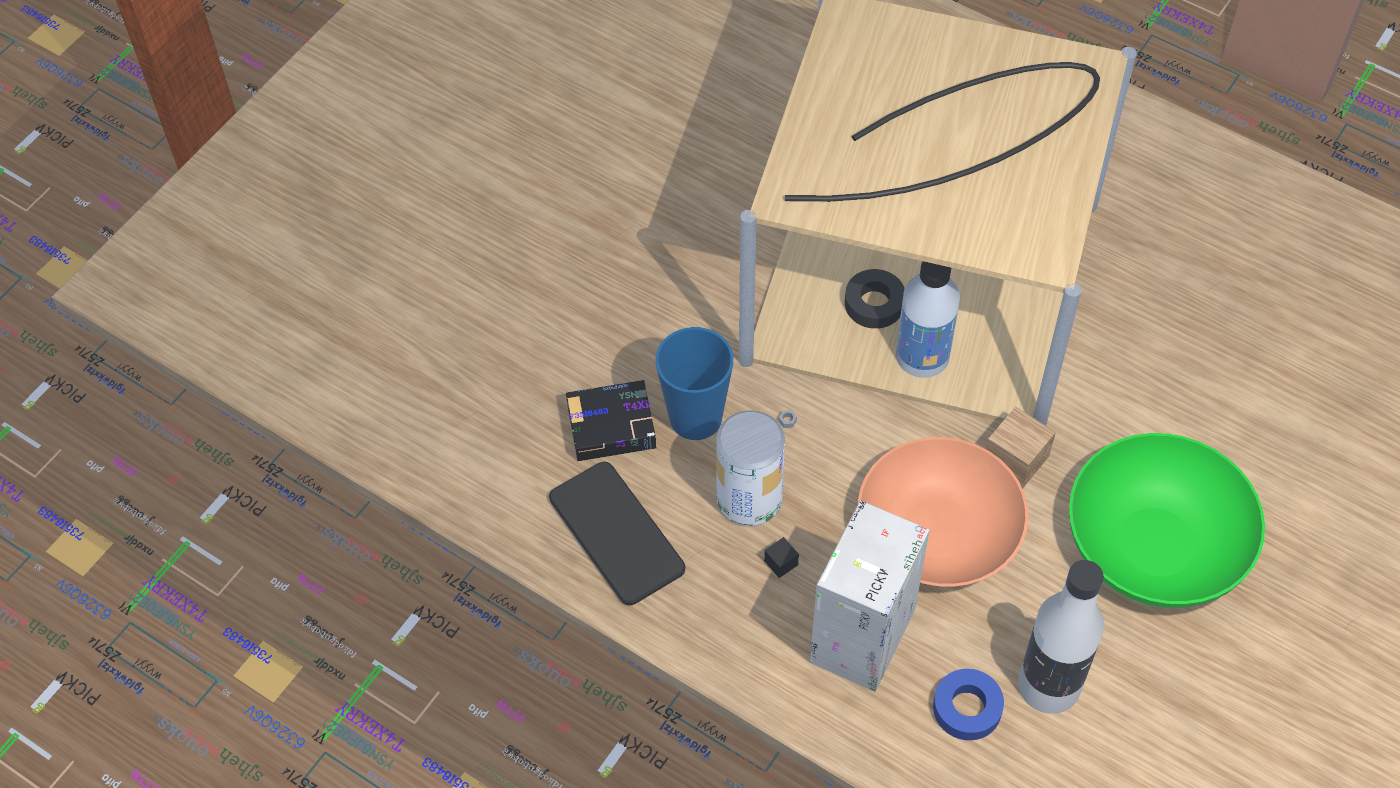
> is the box located at (x=867, y=595) nearer to camera compared to the cup located at (x=694, y=370)
yes
> At what distance from the camera does pixel (x=622, y=709) appear?
about 2.76 m
> distance from camera to the can located at (x=750, y=467)?
about 1.93 m
> farther from camera: pixel (x=788, y=88) than pixel (x=1298, y=18)?
no
> How far is pixel (x=550, y=495) from where the picture was taken?
about 2.04 m
> What's the distance to pixel (x=1041, y=457) from the camera position?
about 2.04 m
> If you stretched a string from the box located at (x=867, y=595) straight to the can located at (x=750, y=467), how long would it be?
about 0.20 m
